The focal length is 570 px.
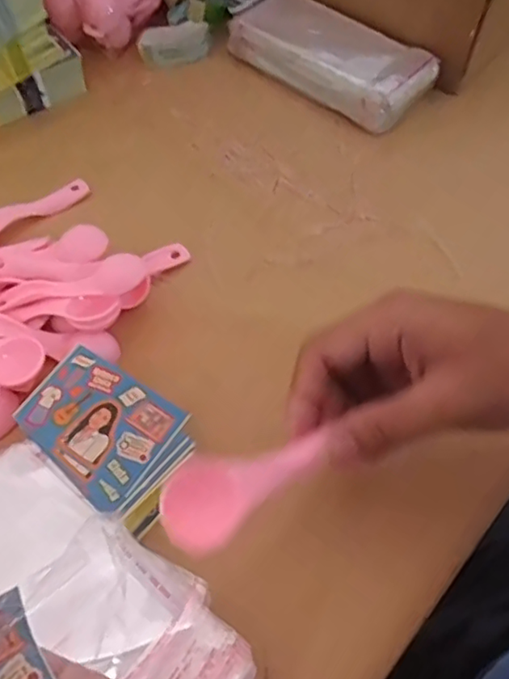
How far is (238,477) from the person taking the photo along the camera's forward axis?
0.868 ft

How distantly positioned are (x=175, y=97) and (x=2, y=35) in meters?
0.151

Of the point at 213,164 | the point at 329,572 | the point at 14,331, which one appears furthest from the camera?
the point at 213,164

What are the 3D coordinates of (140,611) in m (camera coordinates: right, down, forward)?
(-0.058, 0.139, 0.293)

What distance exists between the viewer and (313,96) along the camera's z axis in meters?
0.529

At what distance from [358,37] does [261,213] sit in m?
0.223

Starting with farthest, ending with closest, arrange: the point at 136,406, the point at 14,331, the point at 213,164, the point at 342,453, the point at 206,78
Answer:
the point at 206,78, the point at 213,164, the point at 14,331, the point at 136,406, the point at 342,453

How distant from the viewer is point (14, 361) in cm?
36.9

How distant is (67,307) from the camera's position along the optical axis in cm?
38.3

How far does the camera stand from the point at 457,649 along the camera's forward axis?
463 millimetres

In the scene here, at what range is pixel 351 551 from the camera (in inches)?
12.67

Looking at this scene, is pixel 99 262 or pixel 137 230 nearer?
pixel 99 262

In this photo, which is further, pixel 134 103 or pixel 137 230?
pixel 134 103

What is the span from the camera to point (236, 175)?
482 millimetres

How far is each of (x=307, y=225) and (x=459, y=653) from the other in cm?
36.4

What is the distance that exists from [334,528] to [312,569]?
2.5 centimetres

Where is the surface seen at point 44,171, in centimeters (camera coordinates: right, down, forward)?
(-18.2, -14.5, 49.3)

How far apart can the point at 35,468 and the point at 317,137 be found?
1.162 ft

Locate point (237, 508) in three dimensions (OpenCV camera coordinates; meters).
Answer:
(-0.008, 0.076, 0.258)

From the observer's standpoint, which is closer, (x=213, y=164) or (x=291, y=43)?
(x=213, y=164)

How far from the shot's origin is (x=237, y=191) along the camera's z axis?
0.471m

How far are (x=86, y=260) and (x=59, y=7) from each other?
320 millimetres

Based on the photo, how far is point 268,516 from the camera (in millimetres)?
319
